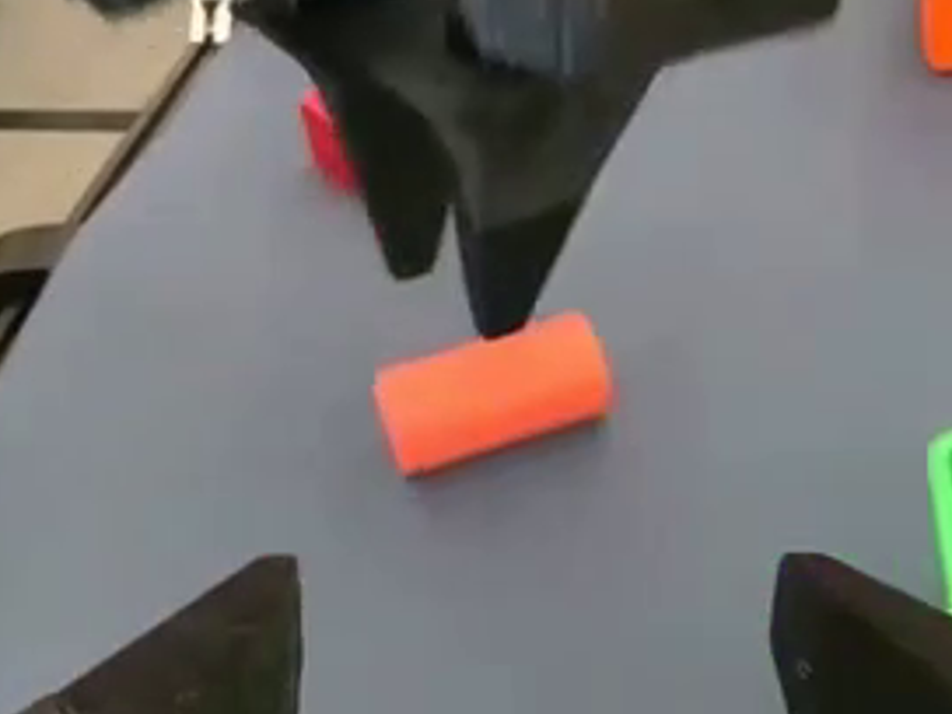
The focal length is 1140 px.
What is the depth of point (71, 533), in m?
0.318
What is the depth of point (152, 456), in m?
0.334
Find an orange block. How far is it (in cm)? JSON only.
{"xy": [481, 397], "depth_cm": 29.9}
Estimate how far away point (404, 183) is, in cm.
27.9
